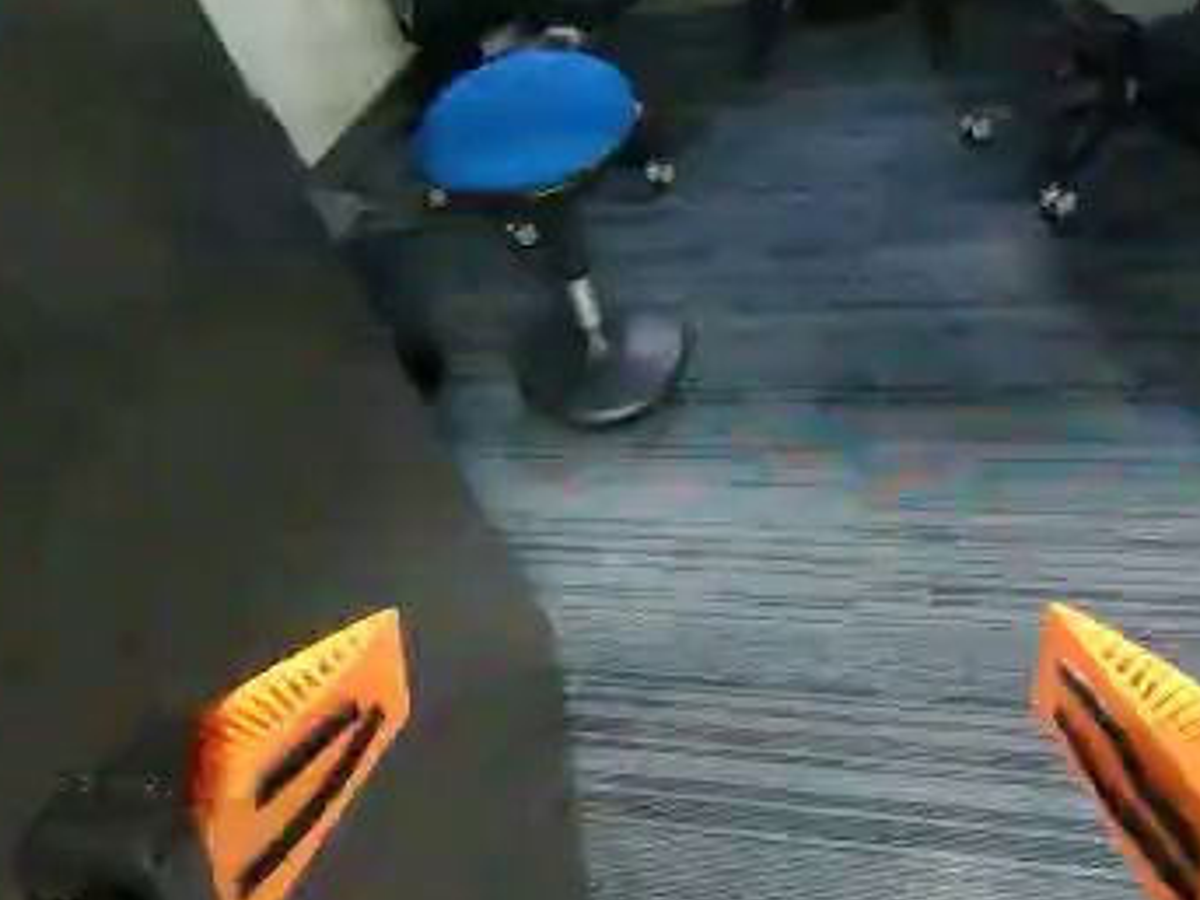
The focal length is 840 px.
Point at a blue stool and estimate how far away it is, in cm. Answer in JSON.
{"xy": [516, 134], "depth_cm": 115.5}
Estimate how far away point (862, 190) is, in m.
1.910
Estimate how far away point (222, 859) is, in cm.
12.2
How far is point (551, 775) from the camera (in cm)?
94.2
